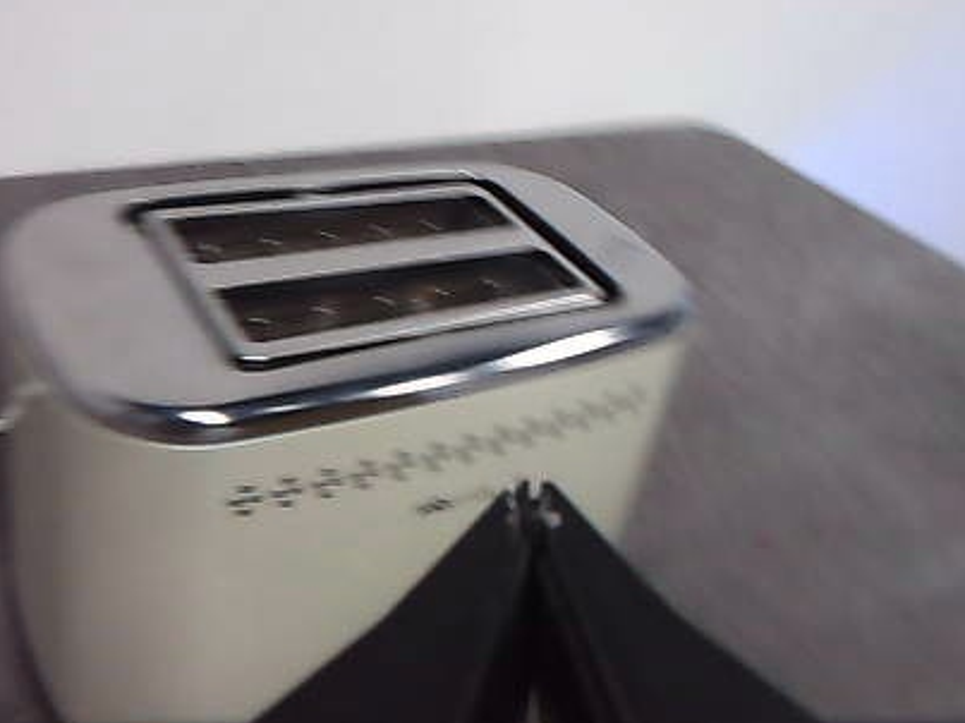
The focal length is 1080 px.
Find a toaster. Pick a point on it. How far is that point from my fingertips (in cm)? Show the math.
Where the fingertips would meet: at (529, 520), depth ≈ 13.3 cm
Toaster: at (286, 377), depth ≈ 33.7 cm
Forward = object depth − fingertip depth = 33.7 − 13.3 = 20.4 cm
Right of the fingertips ≈ -7.6 cm
Down from the fingertips ≈ -0.3 cm
Distance = √(forward² + right² + down²) = √(20.4² + (-7.6)² + (-0.3)²) = 21.8 cm
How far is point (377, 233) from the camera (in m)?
0.47
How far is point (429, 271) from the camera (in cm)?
42.9
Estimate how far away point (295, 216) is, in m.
0.45
